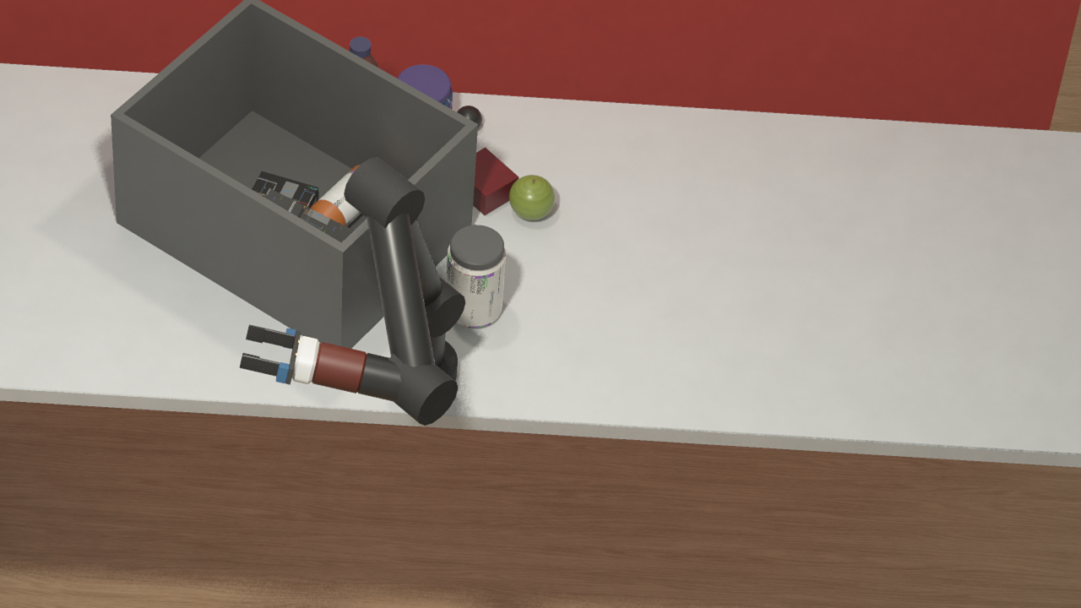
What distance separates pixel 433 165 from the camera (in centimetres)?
461.7

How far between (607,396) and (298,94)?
0.644m

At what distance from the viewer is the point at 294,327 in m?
4.694

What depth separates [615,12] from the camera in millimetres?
5245

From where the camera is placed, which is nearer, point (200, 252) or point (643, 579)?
point (200, 252)

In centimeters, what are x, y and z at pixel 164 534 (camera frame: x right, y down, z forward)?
(-59.5, 36.5, 540.4)

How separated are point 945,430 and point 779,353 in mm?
254

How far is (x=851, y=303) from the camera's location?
4.791 metres

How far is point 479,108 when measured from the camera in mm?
4997

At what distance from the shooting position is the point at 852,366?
185.65 inches

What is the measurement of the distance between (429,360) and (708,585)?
1263 mm

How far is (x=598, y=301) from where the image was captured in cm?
476.6

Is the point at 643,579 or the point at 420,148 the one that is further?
the point at 643,579

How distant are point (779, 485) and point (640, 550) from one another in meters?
0.267

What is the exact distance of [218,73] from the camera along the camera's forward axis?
4820 millimetres

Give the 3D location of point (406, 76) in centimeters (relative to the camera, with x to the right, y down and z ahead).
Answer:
(-19.2, -32.6, 489.0)

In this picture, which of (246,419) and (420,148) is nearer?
(420,148)
